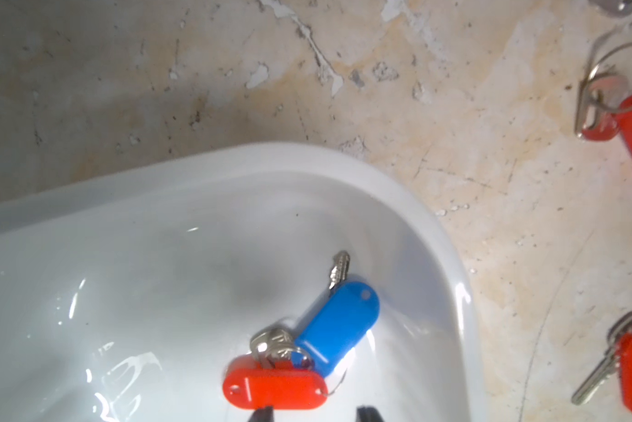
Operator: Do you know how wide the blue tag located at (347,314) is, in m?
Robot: 0.021 m
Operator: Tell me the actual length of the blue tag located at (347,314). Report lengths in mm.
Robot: 38 mm
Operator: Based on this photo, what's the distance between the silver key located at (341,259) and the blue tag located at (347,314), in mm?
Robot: 23 mm
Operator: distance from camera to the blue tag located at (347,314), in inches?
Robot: 5.3 in
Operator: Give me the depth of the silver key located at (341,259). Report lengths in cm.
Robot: 13.7 cm
